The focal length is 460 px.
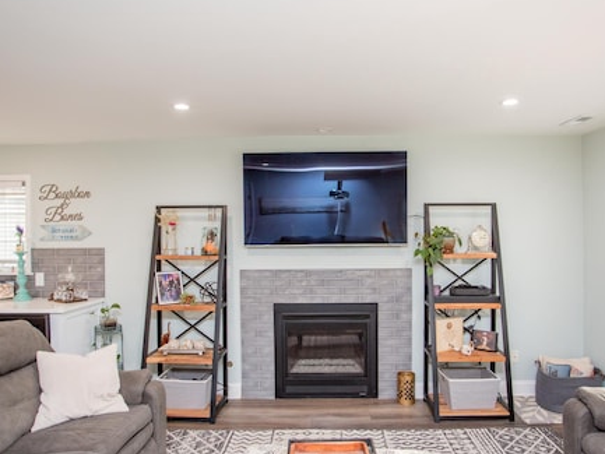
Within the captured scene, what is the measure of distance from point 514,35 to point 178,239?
10.9 ft

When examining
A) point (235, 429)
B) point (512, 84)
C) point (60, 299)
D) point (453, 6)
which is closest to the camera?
point (453, 6)

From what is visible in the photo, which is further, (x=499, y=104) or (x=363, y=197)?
(x=363, y=197)

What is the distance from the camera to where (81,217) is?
4554 mm

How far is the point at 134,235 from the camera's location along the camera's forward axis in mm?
4494

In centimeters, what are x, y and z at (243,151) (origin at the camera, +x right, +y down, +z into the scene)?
(-55, -71, 441)

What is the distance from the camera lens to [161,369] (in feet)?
14.2

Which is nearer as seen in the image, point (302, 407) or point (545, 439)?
point (545, 439)

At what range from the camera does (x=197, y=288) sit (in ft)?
14.4

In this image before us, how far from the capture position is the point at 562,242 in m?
4.24

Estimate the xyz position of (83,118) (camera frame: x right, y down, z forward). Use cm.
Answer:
(-167, -83, 362)

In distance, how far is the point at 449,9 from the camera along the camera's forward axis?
74.9 inches

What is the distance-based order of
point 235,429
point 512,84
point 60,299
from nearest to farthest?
point 512,84, point 235,429, point 60,299

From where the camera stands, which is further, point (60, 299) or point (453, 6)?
point (60, 299)

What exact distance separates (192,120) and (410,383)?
2.94 meters

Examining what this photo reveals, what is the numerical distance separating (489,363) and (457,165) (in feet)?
6.21

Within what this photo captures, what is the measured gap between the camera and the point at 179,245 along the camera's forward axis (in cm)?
444

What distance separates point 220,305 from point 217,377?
0.64m

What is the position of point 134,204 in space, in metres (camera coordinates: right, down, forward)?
(-1.61, -0.21, 4.50)

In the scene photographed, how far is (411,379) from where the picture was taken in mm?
4056

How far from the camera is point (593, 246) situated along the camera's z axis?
406 centimetres

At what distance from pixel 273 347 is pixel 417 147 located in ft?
7.65

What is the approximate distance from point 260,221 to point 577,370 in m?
3.13
